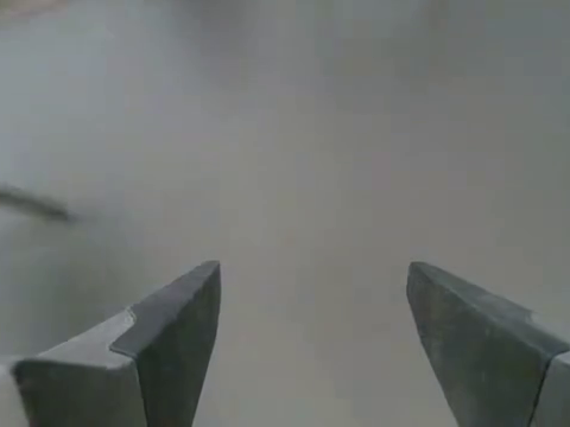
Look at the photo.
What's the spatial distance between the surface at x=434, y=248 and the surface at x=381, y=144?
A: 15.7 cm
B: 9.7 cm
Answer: B
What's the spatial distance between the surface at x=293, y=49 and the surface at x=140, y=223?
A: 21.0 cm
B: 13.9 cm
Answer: A
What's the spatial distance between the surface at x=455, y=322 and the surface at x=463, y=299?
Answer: 0.6 cm
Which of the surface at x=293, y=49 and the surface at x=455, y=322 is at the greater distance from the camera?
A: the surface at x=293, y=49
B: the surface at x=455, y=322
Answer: A
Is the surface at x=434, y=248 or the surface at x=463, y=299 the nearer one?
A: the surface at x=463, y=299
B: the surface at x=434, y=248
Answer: A
